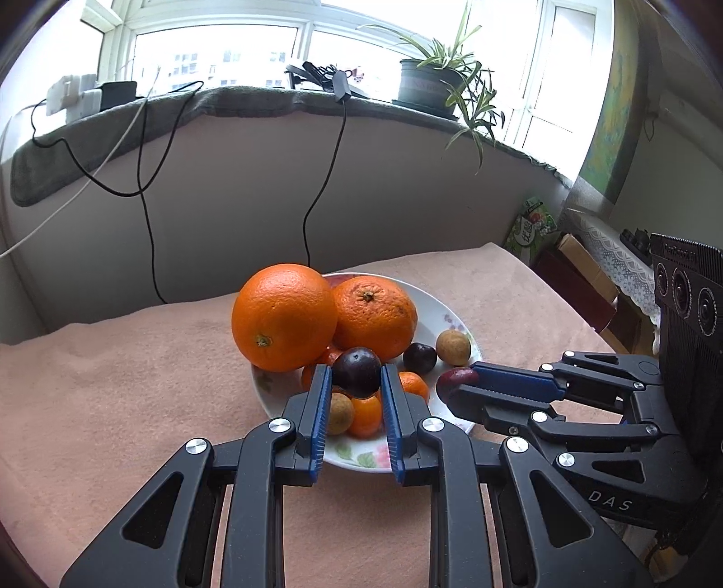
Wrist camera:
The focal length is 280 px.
### Estimate how far the point at (256, 149) lies from the point at (355, 424) in the physical scene. Reply in plain English.
It comes to 325 mm.

### What's the camera depth reading for the point at (355, 424)? Reply in plain English.
158 mm.

### What is the depth value of the point at (512, 95)? Reply in plain English.
I'd estimate 1267 mm.

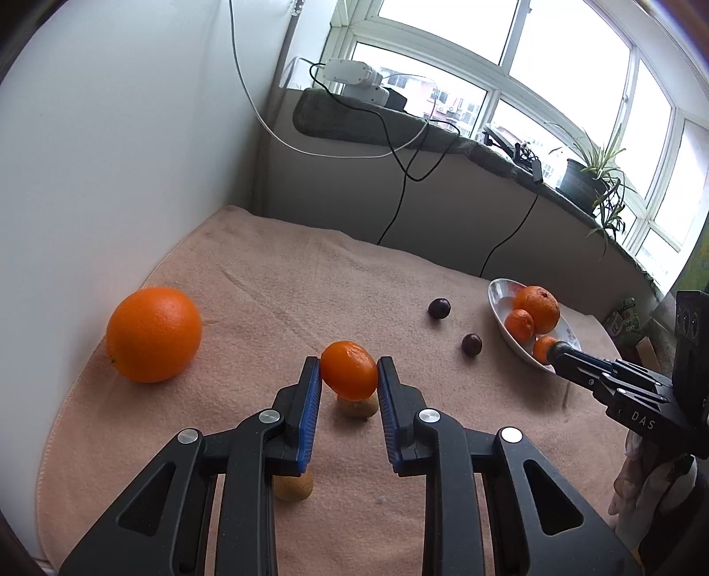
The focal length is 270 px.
### Estimate how far the point at (186, 111) lies from the point at (547, 353) in the physical scene. Reply in plain English.
It comes to 391 mm.

### What's the camera depth reading for the point at (234, 353)? Reply in plain English.
196 mm.

### What is the depth value of the point at (302, 181)? Reply in plain English.
I'd estimate 464 mm.

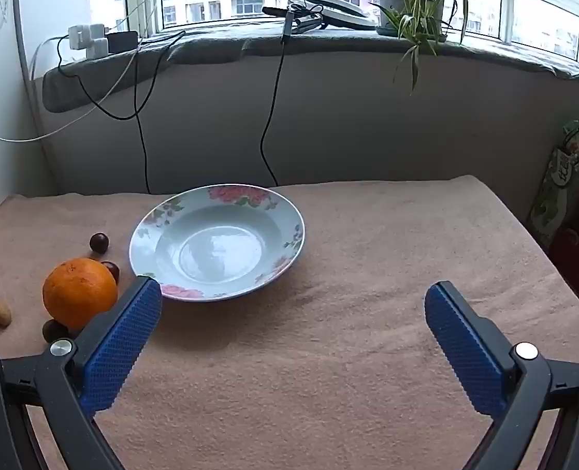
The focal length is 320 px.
### Estimate how far the point at (354, 394) lies from the point at (471, 421) in the physical scene. Reply in plain English.
It comes to 92 mm.

### What's the camera depth reading for the point at (350, 270)? Reply in plain English.
310 mm.

### What is the depth value of the point at (194, 312)? Reply in plain English.
I'd estimate 272 mm.

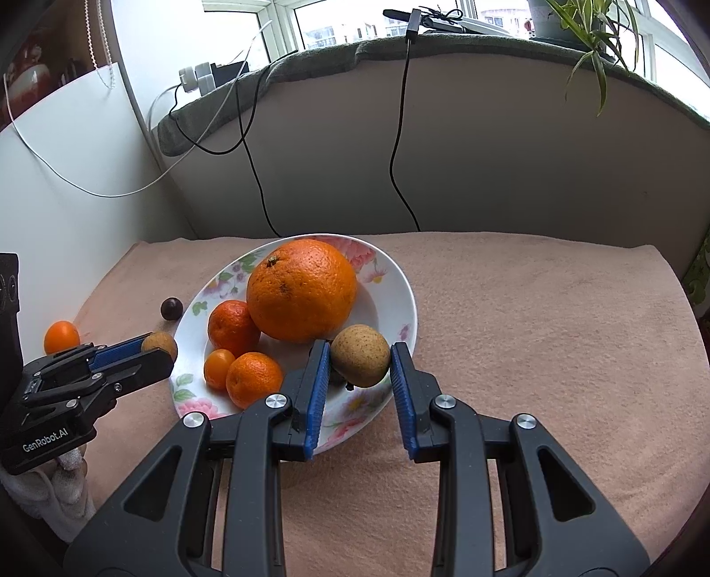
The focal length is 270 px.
### Estimate how far the point at (253, 248) lies from the point at (566, 120) in the physical scene. Reply in plain English.
It comes to 420 mm.

### What's the camera depth reading for the point at (391, 132)? Reply in plain English.
307 mm.

### What is the depth value of the point at (391, 82)? Reply in plain English.
I'd estimate 261 mm.

